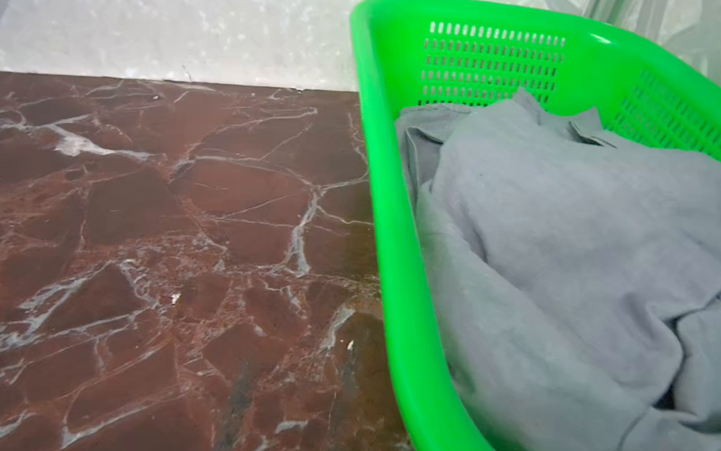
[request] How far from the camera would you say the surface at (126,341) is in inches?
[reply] I'd say 8.8 inches.
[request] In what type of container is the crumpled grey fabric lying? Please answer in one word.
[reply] Basket
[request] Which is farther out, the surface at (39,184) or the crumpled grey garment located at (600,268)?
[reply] The surface at (39,184), by depth.
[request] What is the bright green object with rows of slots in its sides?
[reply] It is a plastic basket.
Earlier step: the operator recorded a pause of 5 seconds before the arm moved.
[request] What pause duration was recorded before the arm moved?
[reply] 5 seconds
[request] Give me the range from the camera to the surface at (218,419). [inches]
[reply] It's about 7.7 inches away.
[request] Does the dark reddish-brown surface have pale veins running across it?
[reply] Yes, it does.
